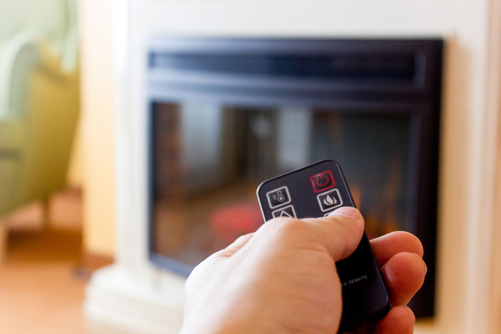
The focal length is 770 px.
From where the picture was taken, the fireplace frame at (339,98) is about 1.56 m away.
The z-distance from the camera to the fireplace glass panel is 1.76 m.
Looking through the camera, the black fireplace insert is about 1.71 m away.
